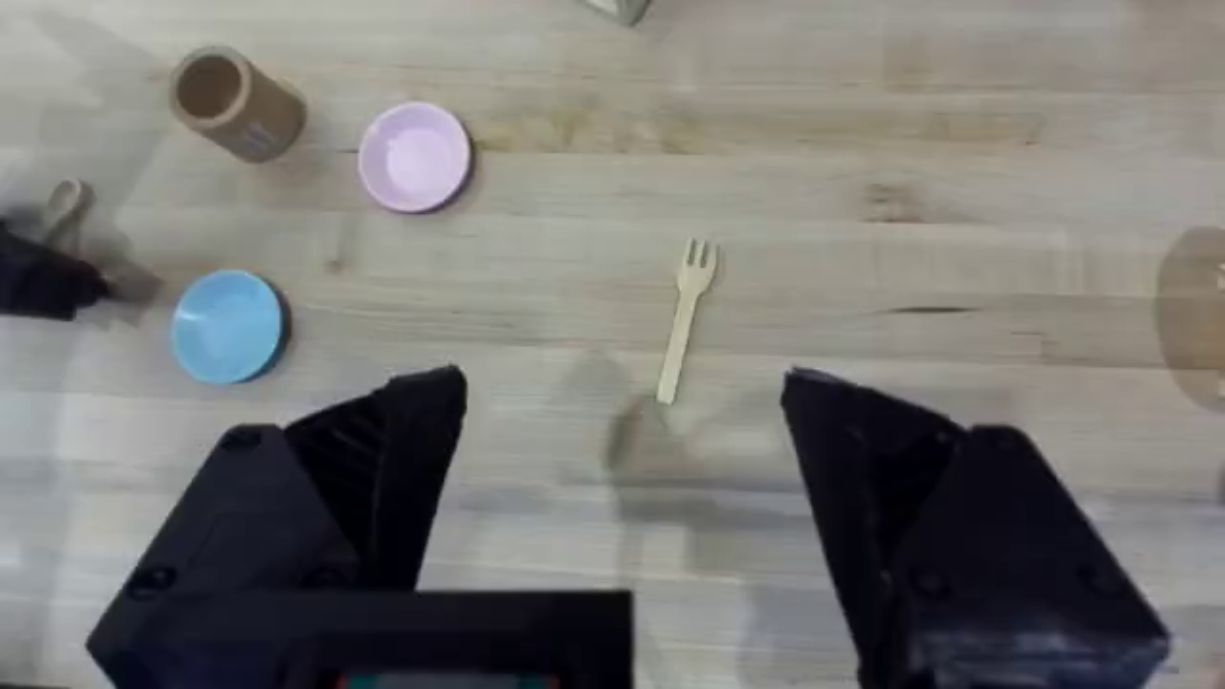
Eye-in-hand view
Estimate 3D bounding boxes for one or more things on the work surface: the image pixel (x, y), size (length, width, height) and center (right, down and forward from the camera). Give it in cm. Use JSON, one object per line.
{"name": "brown bamboo cup", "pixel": [217, 92], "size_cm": [6.6, 5.7, 5.8], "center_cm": [-25.6, -16.2, 48.2]}

